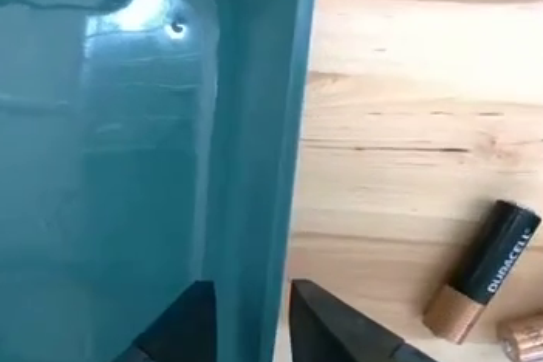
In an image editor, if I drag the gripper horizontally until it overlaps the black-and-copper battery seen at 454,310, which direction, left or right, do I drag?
right
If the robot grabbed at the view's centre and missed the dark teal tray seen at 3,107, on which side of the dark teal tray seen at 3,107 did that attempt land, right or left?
right
